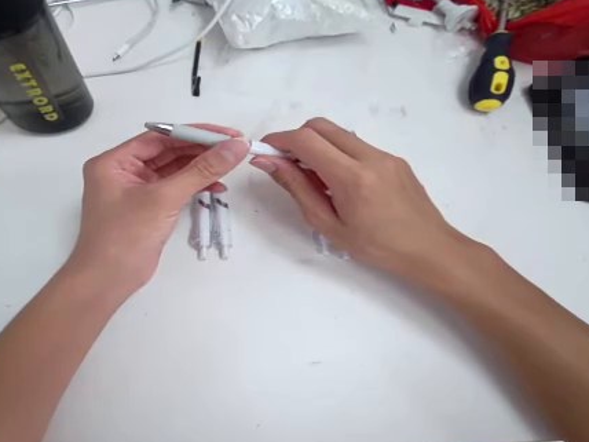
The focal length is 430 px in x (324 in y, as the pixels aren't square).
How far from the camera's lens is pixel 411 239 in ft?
0.92

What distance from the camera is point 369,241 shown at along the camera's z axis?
0.920 feet

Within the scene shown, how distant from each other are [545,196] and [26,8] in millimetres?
461

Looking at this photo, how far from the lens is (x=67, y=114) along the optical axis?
349 millimetres

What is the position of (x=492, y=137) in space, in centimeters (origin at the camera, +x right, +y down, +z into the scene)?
(17.7, -10.2, 44.0)

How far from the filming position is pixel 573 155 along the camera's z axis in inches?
17.68

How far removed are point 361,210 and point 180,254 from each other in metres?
0.14

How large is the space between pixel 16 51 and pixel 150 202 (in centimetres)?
17.8

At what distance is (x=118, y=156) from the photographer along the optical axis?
0.838ft

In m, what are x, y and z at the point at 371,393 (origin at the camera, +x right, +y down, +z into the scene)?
(0.049, 0.154, 0.303)

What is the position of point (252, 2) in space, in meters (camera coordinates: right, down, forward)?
(-0.039, -0.255, 0.383)

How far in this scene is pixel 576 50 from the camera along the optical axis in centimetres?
46.3

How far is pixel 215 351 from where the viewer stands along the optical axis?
296 mm

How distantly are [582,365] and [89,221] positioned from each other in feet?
1.02

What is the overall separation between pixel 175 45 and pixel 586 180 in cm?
41.9

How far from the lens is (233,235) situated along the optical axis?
13.19 inches

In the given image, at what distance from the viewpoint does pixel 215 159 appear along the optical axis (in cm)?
25.9
